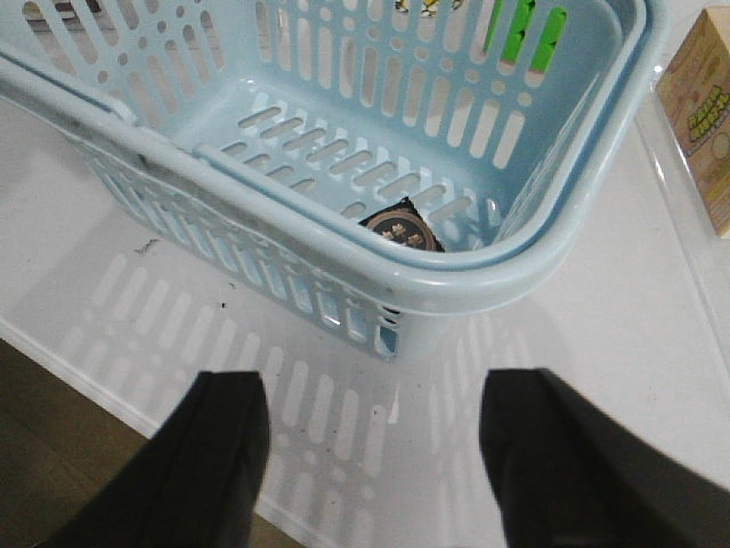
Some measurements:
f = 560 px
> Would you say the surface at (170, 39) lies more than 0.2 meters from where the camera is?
yes
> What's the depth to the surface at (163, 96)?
0.433 meters
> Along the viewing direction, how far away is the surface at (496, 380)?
0.109 meters
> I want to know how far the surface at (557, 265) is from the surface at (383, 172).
0.247 meters
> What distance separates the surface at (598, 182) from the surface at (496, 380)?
0.138 meters
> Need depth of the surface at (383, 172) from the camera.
0.439 meters
